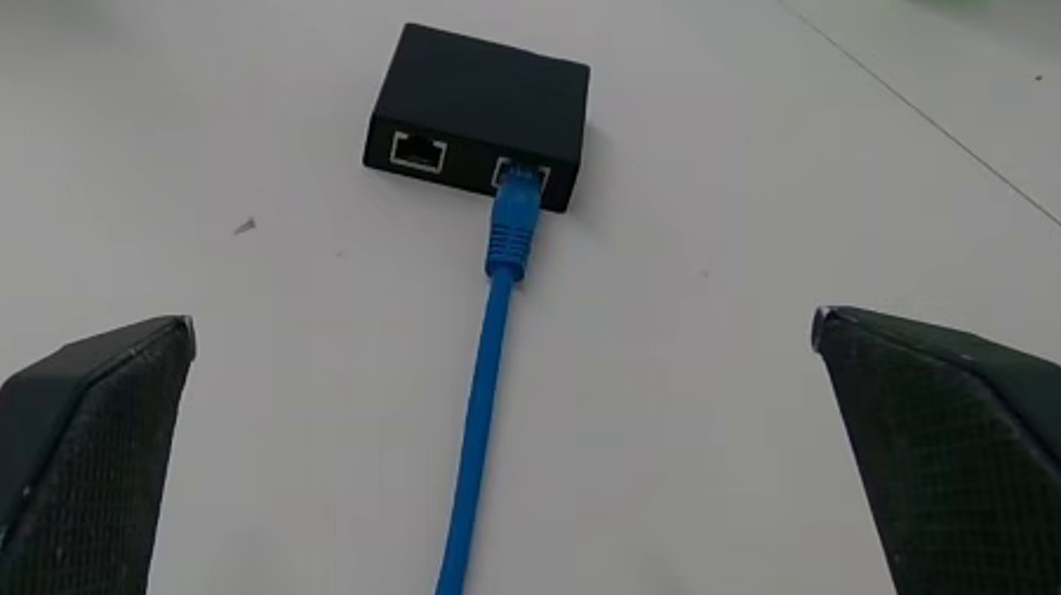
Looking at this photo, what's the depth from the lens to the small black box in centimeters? 24.3
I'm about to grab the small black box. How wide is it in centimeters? 5.4
